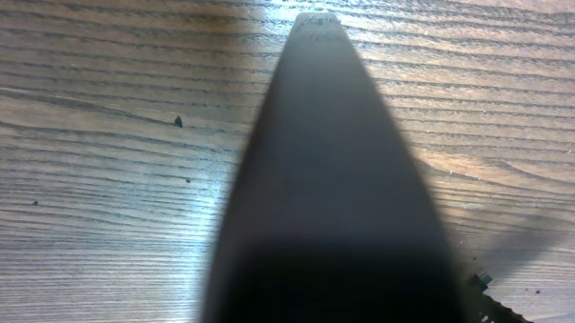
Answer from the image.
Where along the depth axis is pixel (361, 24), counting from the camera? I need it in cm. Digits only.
12.5
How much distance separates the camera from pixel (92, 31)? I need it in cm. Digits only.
10.9
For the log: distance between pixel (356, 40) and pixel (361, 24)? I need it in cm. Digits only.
0.7
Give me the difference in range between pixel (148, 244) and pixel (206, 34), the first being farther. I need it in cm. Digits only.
4.7
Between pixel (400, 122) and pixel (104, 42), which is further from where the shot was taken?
pixel (400, 122)
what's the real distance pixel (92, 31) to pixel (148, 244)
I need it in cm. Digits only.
10.5
